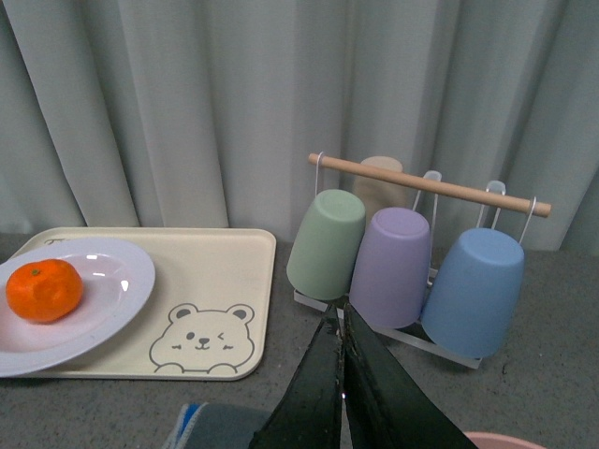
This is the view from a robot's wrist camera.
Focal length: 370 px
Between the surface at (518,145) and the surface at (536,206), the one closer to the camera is the surface at (536,206).
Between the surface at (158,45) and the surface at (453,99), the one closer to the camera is the surface at (158,45).
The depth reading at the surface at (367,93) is 49.6 cm.
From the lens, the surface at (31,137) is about 51.2 cm away.
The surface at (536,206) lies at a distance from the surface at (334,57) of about 28.4 cm.
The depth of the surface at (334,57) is 45.7 cm.
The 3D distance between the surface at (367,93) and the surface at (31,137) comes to 46.6 cm.
